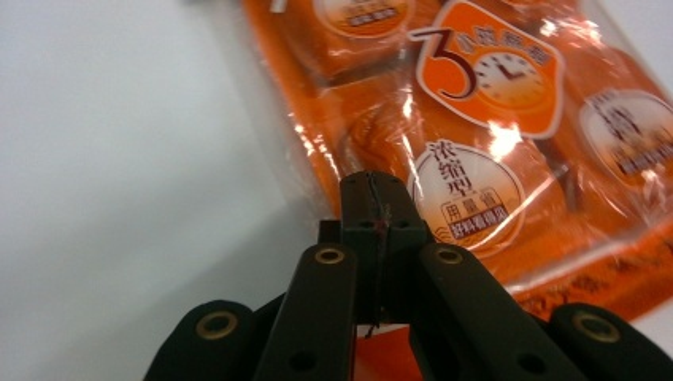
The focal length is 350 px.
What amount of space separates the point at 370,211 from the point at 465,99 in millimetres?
50

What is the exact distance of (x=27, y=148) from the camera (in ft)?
0.381

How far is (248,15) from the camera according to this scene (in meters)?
0.126

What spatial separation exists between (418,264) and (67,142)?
0.124 metres

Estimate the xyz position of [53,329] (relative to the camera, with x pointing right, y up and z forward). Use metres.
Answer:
(-0.081, -0.040, 0.098)

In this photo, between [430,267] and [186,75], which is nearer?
[430,267]

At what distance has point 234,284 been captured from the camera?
107mm

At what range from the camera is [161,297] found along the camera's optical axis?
10.4 cm

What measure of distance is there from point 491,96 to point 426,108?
0.023 meters

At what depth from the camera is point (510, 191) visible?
98mm

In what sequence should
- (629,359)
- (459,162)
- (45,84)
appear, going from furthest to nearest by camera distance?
(45,84)
(459,162)
(629,359)

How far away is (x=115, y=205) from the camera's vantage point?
0.112 meters

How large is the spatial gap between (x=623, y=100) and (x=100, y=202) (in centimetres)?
18.4

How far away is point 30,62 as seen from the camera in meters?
0.128

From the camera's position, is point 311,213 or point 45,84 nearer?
point 311,213

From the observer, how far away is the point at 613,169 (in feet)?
0.352

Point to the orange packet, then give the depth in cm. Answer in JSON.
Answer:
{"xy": [494, 119], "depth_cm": 10.4}

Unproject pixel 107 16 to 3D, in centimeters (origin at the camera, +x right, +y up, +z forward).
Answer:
(-9.3, 7.1, 13.9)
